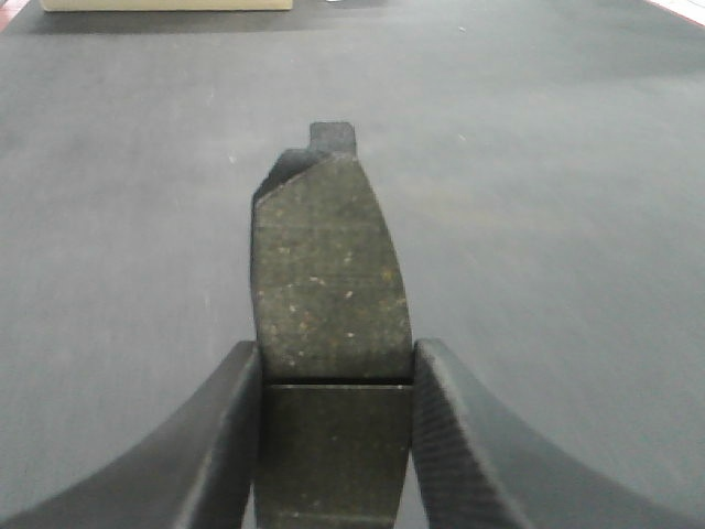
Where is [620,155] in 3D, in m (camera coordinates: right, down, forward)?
(0.328, -0.100, 0.629)

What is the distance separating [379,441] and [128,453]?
0.193ft

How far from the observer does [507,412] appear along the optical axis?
0.094 m

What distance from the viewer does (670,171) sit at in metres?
0.604

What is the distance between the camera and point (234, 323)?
42.0 centimetres

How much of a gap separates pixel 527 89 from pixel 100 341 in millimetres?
643

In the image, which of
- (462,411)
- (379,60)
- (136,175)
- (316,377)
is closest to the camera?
(462,411)

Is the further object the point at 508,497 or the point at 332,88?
the point at 332,88

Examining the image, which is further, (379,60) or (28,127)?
(379,60)

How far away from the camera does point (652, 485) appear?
13.15 inches

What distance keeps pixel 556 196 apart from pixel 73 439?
0.480m

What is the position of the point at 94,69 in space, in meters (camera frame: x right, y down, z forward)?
(-0.351, -0.251, 0.795)

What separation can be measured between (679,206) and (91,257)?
0.567 m

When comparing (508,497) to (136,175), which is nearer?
(508,497)

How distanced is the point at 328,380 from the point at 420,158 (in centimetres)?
52.0

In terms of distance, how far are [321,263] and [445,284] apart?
1.145ft

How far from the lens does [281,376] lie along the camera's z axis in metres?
0.121

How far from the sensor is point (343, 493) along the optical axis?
4.89 inches

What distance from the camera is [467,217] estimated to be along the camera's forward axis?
0.530 m

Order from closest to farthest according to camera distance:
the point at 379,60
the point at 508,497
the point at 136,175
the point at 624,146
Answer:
the point at 508,497, the point at 136,175, the point at 624,146, the point at 379,60

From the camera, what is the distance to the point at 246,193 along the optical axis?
1.819 ft

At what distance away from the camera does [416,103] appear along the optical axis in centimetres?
72.8

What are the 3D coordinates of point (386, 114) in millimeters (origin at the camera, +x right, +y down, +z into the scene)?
(64, -166, 702)
